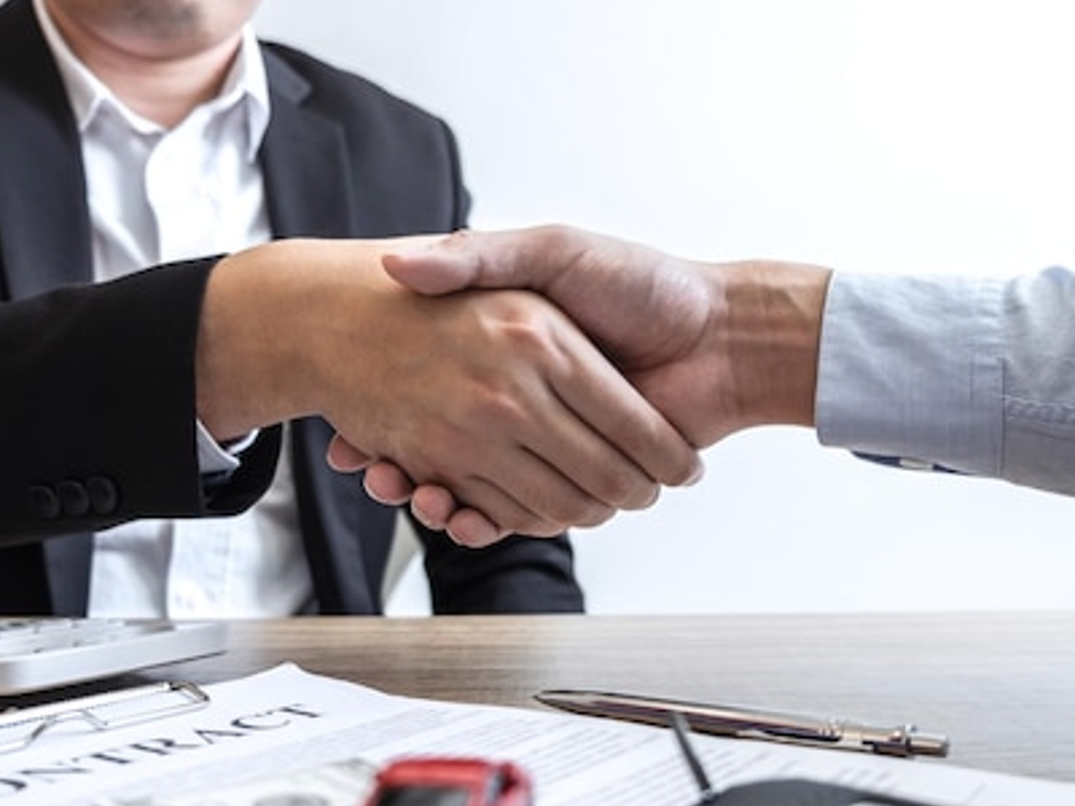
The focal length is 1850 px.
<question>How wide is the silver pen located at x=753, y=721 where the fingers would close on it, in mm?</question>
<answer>8 mm.</answer>
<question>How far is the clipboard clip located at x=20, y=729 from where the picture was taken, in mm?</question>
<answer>552 mm.</answer>
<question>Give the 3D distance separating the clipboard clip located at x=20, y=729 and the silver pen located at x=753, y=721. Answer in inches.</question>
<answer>8.6 in.</answer>
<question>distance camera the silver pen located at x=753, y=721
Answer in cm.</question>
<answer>55.2 cm.</answer>
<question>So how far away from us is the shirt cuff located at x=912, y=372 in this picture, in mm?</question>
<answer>660 mm.</answer>
